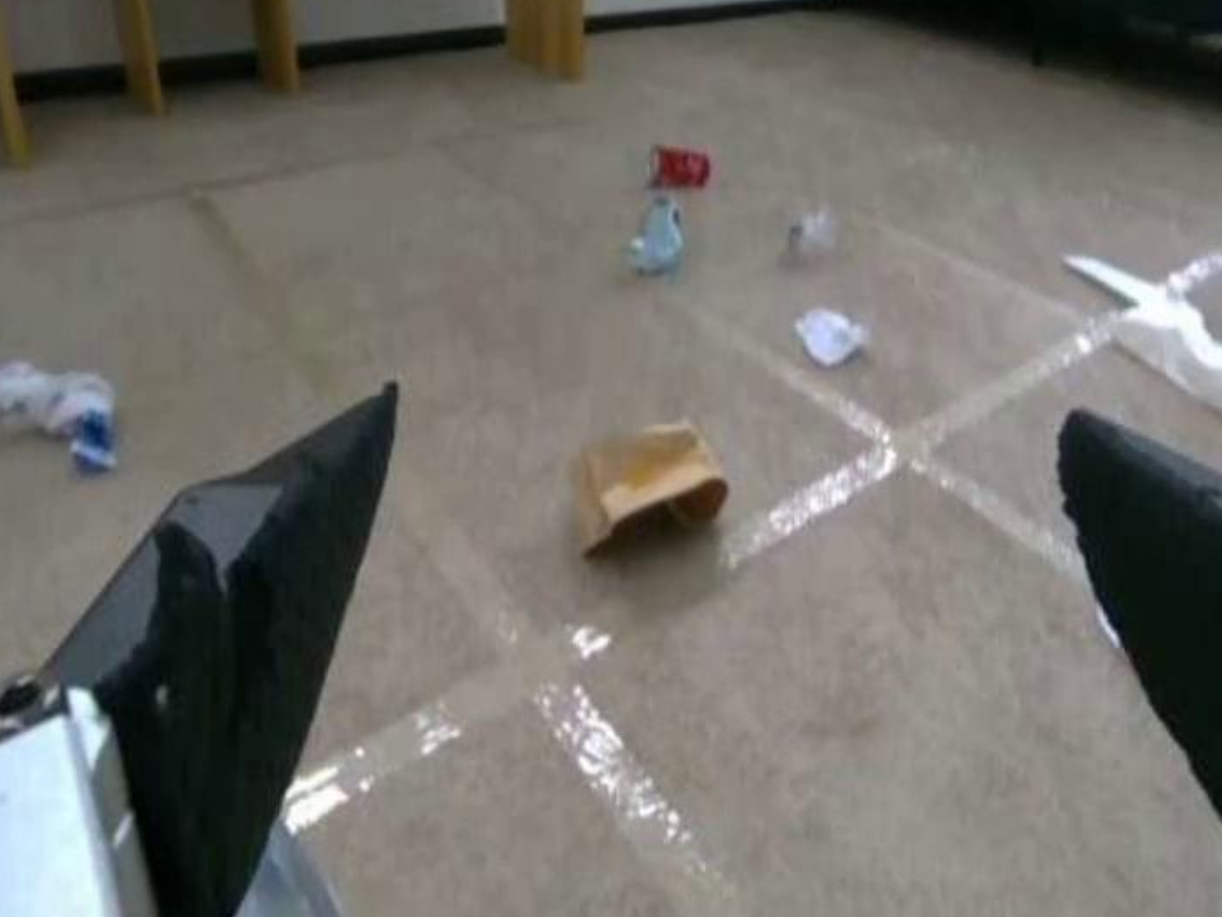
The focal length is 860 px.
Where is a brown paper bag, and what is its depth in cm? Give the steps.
Location: (655, 470)
Endpoints: (578, 501), (718, 465)
Span in pixels = sqrt((718 - 578)^2 + (501 - 465)^2) = 145 px
True span: about 15.2 cm
Distance from the camera = focal length * true span / span in pixels = 860 * 15.2 / 145 = 90.2 cm
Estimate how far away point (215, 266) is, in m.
1.390
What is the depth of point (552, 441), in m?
1.068
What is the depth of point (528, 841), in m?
0.655
